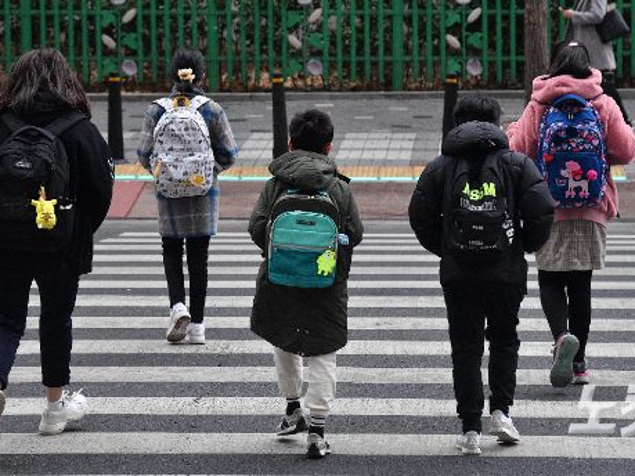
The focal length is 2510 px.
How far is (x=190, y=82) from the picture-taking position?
14221 millimetres

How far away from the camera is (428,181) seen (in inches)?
407

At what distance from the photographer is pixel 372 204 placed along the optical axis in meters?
25.6

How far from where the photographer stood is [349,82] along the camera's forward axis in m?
38.4

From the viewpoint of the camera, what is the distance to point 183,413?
463 inches

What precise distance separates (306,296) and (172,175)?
3.85m

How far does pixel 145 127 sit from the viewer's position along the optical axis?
1444 cm

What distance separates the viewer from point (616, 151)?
12.3m

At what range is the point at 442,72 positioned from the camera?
1495 inches

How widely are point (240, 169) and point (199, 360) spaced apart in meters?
14.8

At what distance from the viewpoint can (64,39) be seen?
3920 cm

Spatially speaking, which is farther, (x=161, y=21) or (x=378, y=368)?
(x=161, y=21)

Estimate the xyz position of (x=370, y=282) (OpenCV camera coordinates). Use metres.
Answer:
(0.38, 0.32, 18.07)

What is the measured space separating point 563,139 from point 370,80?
86.2 ft

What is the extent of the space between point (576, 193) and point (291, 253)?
2370 millimetres

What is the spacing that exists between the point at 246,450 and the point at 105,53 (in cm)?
2887

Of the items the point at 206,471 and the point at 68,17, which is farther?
the point at 68,17

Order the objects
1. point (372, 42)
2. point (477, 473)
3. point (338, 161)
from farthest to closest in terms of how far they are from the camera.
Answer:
1. point (372, 42)
2. point (338, 161)
3. point (477, 473)

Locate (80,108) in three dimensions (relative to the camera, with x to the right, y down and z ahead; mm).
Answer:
(-1001, -547, 10615)

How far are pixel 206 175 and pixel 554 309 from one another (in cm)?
260

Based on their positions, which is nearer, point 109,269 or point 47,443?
point 47,443

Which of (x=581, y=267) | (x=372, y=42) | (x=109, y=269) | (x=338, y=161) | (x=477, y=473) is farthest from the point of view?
(x=372, y=42)

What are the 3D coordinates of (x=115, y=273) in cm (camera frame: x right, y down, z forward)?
(-153, 27, 1905)
